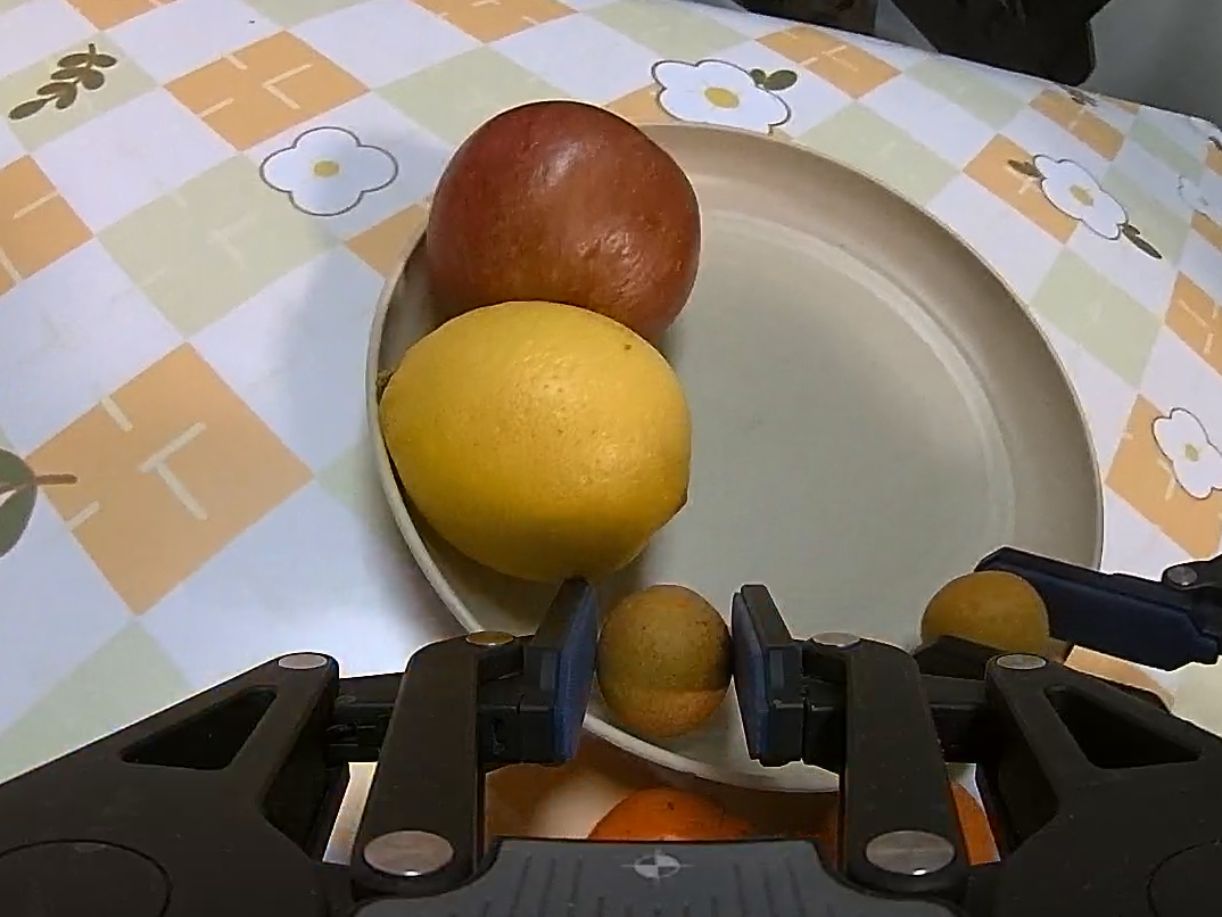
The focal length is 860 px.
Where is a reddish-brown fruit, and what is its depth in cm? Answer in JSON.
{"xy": [563, 220], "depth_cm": 17.6}
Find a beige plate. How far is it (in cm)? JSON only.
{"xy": [905, 362], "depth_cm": 25.2}
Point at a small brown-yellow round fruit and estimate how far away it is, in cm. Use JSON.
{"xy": [666, 660], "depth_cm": 14.3}
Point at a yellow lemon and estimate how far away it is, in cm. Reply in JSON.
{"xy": [535, 438], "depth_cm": 15.2}
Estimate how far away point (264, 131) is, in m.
0.247
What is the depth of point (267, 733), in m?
0.078
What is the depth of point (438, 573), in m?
0.157
